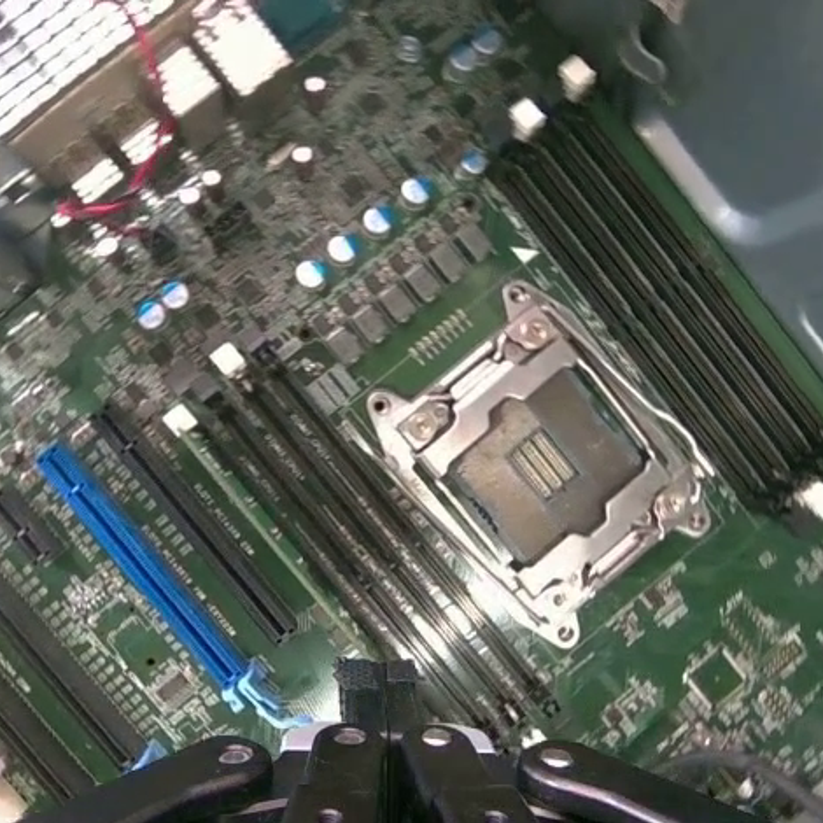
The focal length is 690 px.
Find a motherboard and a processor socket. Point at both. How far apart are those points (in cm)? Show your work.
Motherboard: at (408, 380), depth: about 22.0 cm
Processor socket: at (533, 454), depth: about 22.1 cm
Gap in the image plane: about 4.6 cm
Depth gap = 22.1 - 22.0 = 0.1 cm
Total distance = sqrt(gap in the image plane^2 + depth gap^2) = sqrt(4.6^2 + 0.1^2) = 4.6 cm
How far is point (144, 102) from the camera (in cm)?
19.9
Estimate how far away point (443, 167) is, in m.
0.220
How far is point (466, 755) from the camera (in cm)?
9.5
